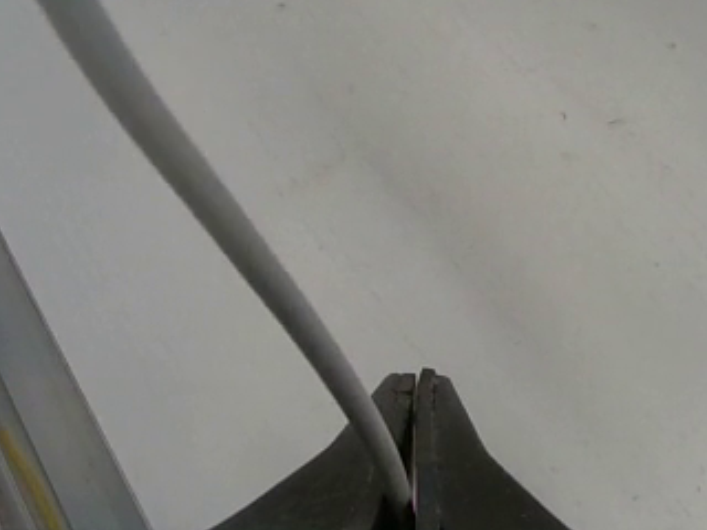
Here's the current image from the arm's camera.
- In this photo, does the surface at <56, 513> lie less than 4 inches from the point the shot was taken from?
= No.
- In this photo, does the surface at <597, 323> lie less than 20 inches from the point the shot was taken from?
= Yes.
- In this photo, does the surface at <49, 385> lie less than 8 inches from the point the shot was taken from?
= No.
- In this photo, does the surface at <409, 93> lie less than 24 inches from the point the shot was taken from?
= Yes.
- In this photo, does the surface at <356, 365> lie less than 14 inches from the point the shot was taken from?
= Yes.
